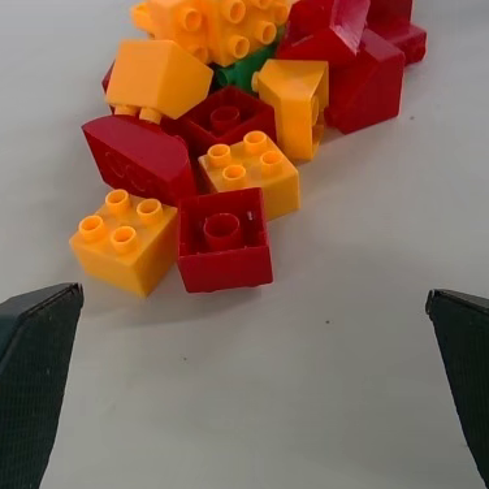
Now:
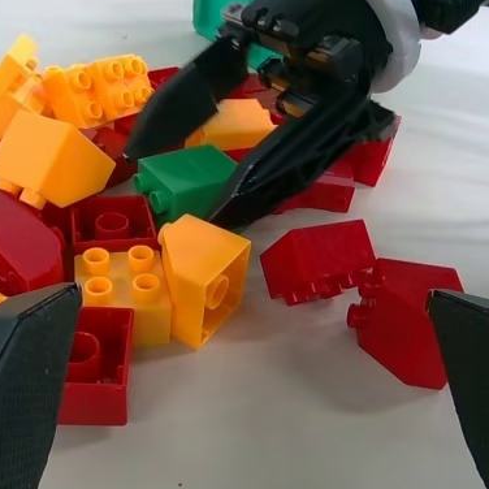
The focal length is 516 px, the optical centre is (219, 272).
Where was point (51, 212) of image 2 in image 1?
[169, 124]
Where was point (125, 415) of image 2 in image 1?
[271, 273]
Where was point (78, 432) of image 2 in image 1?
[235, 295]
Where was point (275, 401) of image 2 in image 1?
[400, 245]
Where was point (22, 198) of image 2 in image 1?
[142, 117]
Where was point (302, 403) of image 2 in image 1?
[426, 243]
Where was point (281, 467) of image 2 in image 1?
[416, 295]
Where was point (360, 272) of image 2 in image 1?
moved
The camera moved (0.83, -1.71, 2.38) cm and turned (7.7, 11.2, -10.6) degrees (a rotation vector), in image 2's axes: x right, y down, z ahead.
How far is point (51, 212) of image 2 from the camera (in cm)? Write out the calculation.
Same point in image 1: (169, 124)
Lens distortion: small
Corrected for the turn = (169, 124) rotated by (-7.7, -11.2, 10.6) degrees = (90, 177)
Shift in x = 90 - 51 = 39 px
Pixels from centre = 90 - 219 = -129 px
Depth = (focal length * move right - pixels from centre * move ahead) / shift = (516 * 0.83 - (-129) * 2.38) / 39 = (428.28 - (-307.02)) / 39 = 735.3 / 39 = 18.9 cm
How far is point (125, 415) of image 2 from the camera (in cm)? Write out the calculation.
Same point in image 1: (271, 273)
Lens distortion: small
Corrected for the turn = (271, 273) rotated by (-7.7, -11.2, 10.6) degrees = (163, 343)
Shift in y = 343 - 415 = -72 px
Pixels from centre = 343 - 272 = 71 px
Depth = (focal length * move down - pixels from centre * move ahead) / shift = (516 * (-1.71) - 71 * 2.38) / (-72) = (-882.36 - 168.98) / (-72) = -1051.34 / (-72) = 14.6 cm
